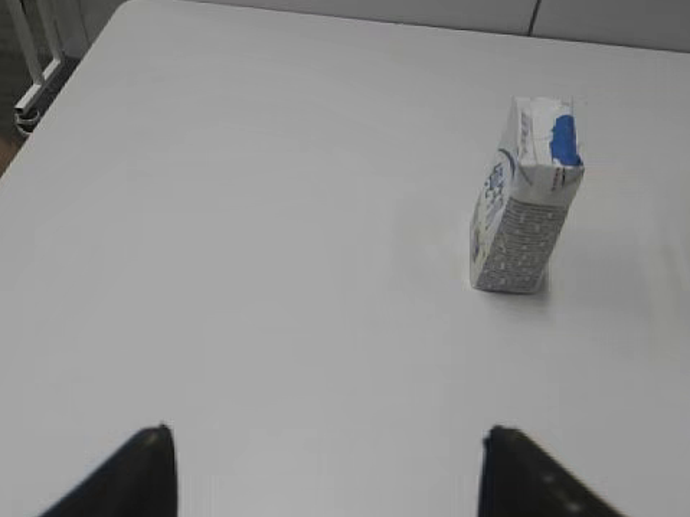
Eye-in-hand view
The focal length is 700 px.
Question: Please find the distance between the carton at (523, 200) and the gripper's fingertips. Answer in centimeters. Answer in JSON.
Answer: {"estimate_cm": 30.3}

